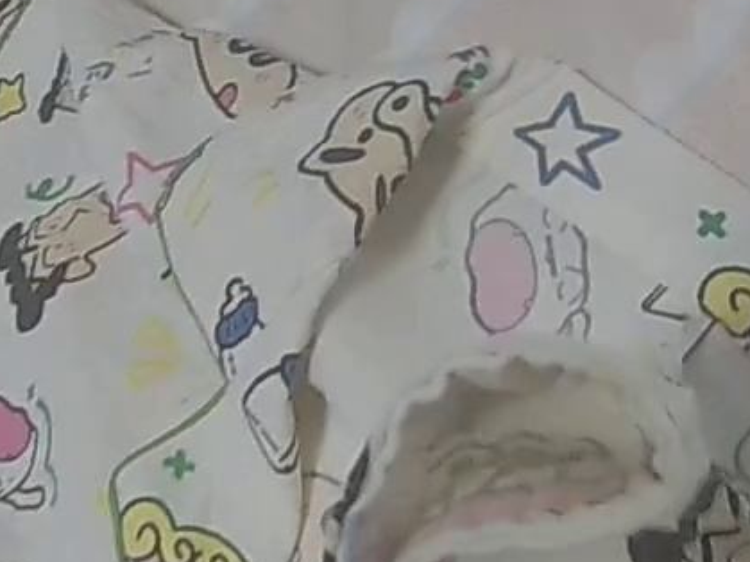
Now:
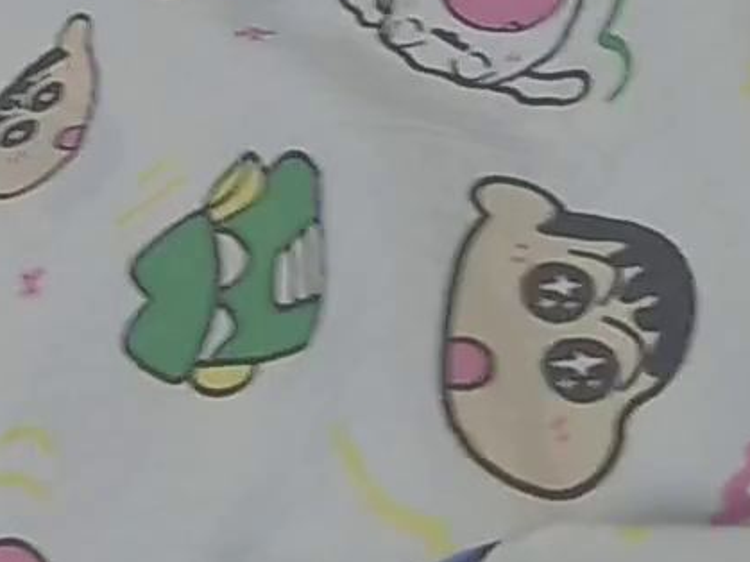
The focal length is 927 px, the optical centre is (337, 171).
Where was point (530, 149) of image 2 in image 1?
[18, 542]
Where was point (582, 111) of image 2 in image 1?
[41, 513]
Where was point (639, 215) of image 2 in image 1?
out of view
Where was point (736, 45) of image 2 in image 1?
[97, 471]
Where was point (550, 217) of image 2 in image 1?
out of view
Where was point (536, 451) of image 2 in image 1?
out of view
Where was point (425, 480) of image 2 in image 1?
out of view
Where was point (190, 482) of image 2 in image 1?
out of view
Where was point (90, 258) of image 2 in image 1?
out of view
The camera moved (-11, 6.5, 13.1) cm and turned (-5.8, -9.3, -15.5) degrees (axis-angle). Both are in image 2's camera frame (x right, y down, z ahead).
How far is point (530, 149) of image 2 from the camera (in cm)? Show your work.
Same point in image 1: (18, 542)
Lens distortion: too large to triangulate
Depth by eye ≈ 15.6 cm
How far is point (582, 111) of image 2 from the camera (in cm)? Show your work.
Same point in image 1: (41, 513)
Lens distortion: too large to triangulate
Depth by eye ≈ 15.7 cm
